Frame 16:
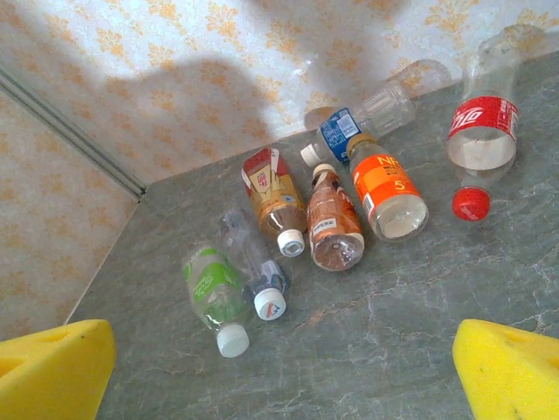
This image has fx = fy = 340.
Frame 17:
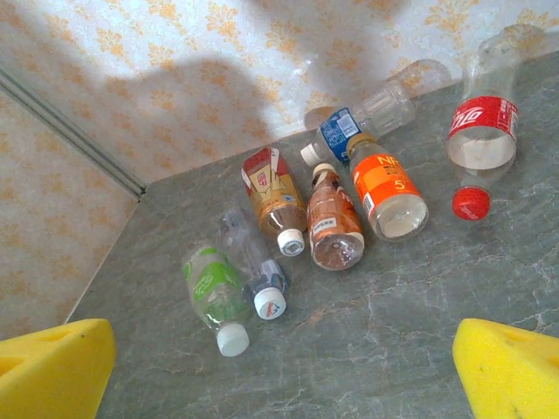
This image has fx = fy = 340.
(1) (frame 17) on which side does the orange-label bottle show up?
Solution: right
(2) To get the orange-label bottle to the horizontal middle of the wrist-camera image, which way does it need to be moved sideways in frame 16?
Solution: left
